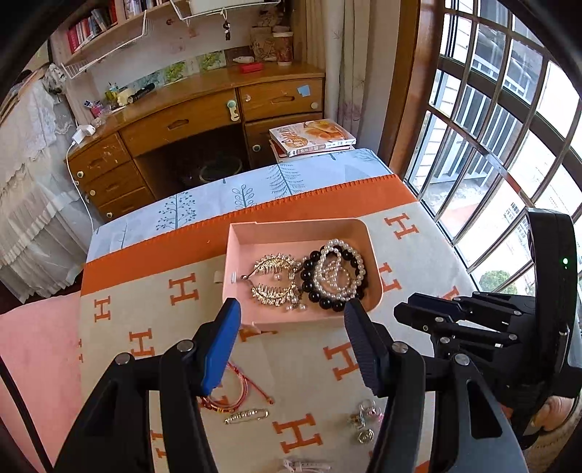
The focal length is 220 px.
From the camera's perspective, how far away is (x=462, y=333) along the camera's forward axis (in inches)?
4.22

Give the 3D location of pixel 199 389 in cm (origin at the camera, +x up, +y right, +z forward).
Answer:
(-4.4, -2.8, 5.6)

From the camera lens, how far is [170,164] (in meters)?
1.062

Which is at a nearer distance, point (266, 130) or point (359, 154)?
point (359, 154)

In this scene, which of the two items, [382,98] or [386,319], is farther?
[382,98]

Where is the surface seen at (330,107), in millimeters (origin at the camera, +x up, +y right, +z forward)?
(579, 171, 788)

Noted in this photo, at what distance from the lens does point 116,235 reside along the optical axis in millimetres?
356

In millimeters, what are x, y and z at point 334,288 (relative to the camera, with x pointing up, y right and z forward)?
(-51, 55, 268)

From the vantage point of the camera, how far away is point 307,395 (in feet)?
0.697

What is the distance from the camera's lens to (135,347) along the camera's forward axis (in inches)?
9.52

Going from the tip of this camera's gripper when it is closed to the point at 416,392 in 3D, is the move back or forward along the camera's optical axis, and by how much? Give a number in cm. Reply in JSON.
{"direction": "back", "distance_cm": 8.1}

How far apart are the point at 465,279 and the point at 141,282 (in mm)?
515

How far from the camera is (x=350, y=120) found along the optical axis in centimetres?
83.8

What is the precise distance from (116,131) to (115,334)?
0.794 m

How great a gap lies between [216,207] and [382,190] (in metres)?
0.300

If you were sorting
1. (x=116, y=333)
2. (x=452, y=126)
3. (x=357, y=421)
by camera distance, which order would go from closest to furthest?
(x=357, y=421)
(x=116, y=333)
(x=452, y=126)

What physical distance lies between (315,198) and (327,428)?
0.338m

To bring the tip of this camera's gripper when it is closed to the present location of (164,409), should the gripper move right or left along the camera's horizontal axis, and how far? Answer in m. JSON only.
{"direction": "left", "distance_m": 0.034}

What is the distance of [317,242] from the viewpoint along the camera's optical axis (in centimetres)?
31.9

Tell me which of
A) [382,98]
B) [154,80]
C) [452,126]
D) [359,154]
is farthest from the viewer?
[154,80]

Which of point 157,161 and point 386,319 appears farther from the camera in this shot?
point 157,161

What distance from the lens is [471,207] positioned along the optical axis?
1.210 m

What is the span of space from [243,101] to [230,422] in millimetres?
908

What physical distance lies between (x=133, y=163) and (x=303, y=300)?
3.051ft

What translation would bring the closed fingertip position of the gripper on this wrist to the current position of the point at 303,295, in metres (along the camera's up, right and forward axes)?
(-0.026, 0.018, 0.145)

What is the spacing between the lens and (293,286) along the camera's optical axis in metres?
0.276

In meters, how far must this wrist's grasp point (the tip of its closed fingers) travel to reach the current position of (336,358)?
0.151
